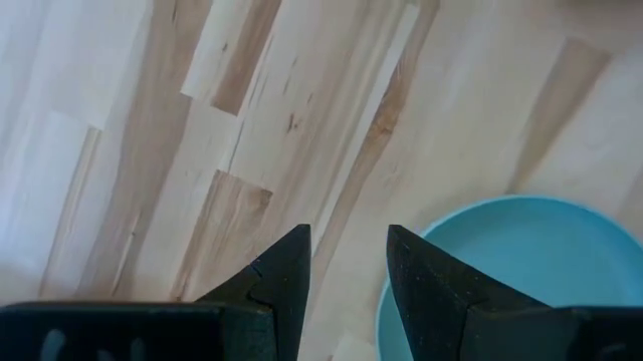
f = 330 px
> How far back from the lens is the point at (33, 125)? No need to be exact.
Roughly 0.24 metres from the viewpoint.
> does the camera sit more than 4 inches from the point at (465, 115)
yes
